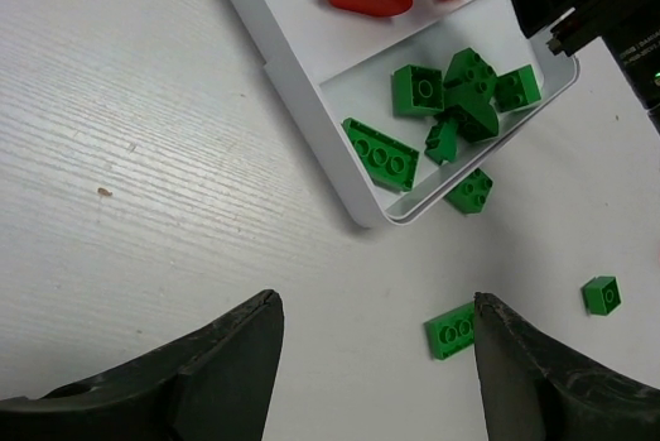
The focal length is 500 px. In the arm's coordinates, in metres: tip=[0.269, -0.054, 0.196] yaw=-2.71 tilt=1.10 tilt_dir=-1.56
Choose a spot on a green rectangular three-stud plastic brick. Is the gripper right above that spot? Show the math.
Green rectangular three-stud plastic brick: at (449, 331)
Spot straight below the gripper: (195, 290)
Offset right in the image ~ 0.200 m
Offset up in the image ~ -0.036 m
Image right, in the arm's axes = (cos(yaw), sin(yaw)) = (cos(-2.71), sin(-2.71)) = (-0.908, -0.418)
Image up, in the arm's axes = (-sin(yaw), cos(yaw)) = (0.418, -0.908)
Move = offset right * image right + offset up * image up = 0.200 * (-0.908, -0.418) + (-0.036) * (0.418, -0.908) = (-0.197, -0.051) m
Target = tip + move = (0.269, -0.054) + (-0.197, -0.051) = (0.072, -0.105) m
Distance to move = sqrt((-0.197)**2 + (-0.051)**2) = 0.203 m
Lined up (within 0.02 m)? 0.203 >= 0.02, so no
